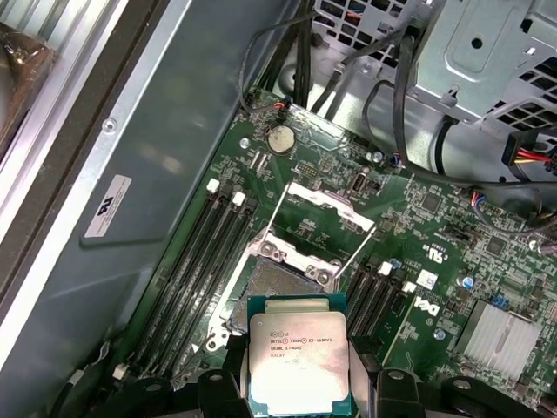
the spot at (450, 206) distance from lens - 0.26 metres
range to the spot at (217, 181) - 0.24 metres
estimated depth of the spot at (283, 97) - 0.26 metres
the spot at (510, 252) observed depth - 0.26 metres
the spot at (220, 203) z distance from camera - 0.25 metres
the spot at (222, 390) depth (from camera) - 0.10 metres
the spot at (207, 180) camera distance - 0.26 metres
